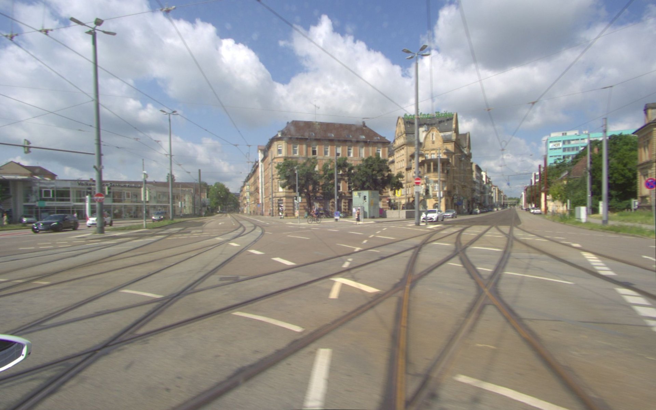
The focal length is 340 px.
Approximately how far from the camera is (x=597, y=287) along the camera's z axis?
617 cm

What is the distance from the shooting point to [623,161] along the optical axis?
51.6 meters

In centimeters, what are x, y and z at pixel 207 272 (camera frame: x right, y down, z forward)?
(-293, 142, 811)

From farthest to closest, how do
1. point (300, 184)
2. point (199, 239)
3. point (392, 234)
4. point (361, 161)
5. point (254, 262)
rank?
point (361, 161) > point (300, 184) > point (392, 234) > point (199, 239) > point (254, 262)

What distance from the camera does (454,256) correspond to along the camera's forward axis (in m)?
10.3

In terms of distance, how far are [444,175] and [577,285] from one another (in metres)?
72.6

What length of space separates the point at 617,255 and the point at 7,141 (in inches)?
1262

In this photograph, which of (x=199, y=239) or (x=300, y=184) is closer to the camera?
(x=199, y=239)

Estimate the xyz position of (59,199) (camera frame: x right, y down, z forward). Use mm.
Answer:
(-48618, -2024, 60746)

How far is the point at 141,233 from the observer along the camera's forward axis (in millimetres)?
22704

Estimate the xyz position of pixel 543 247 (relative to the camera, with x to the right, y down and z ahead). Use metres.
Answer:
(7.90, 1.28, 12.32)

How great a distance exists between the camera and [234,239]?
17.2 metres

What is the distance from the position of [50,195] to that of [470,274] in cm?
7907

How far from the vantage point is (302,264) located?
9.18 metres

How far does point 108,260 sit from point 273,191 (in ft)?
190

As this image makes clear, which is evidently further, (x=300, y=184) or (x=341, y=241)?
(x=300, y=184)

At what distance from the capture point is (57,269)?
350 inches

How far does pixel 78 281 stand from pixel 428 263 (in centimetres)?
828

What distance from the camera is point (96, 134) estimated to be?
75.3 ft

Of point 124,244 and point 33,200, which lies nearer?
point 124,244

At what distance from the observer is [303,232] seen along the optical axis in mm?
20822

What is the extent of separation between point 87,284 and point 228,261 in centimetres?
360

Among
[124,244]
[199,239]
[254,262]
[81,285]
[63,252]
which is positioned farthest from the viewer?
[199,239]
